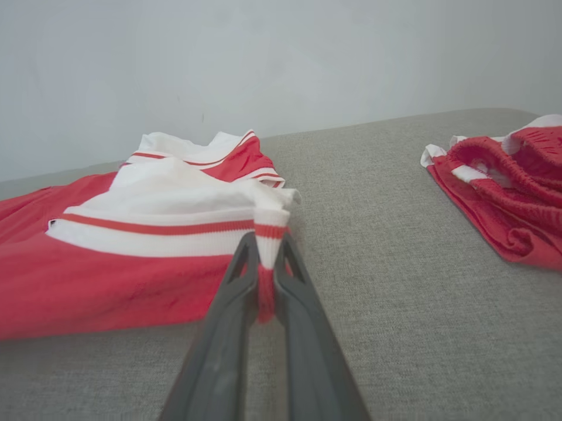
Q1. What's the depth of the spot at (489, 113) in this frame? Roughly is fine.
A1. Maybe 15 inches.

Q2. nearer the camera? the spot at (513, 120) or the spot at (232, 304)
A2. The spot at (232, 304), it seems.

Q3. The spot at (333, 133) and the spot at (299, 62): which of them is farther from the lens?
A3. The spot at (299, 62) is farther.

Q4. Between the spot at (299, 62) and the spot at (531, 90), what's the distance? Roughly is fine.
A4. It's about 16 inches.

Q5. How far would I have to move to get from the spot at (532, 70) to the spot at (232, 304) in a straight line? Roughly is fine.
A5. Straight line: 26 inches.

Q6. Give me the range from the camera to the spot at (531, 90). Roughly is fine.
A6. Looks like 20 inches.

